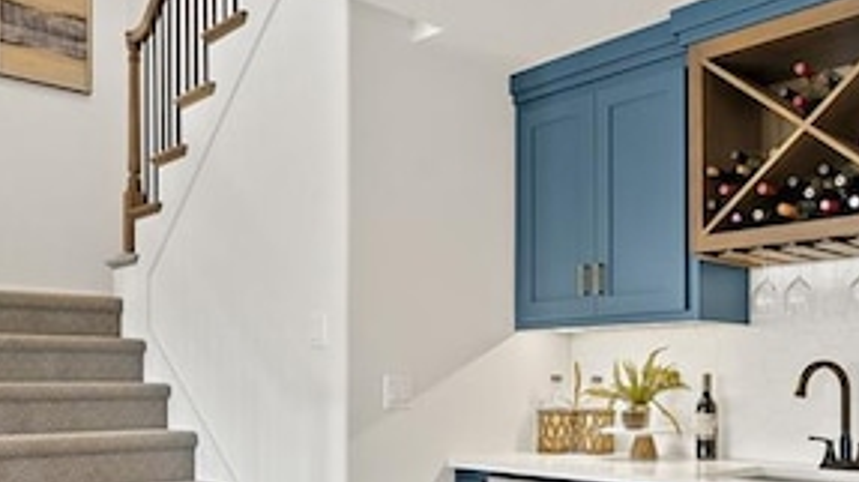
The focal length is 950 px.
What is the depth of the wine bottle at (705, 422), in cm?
348.4
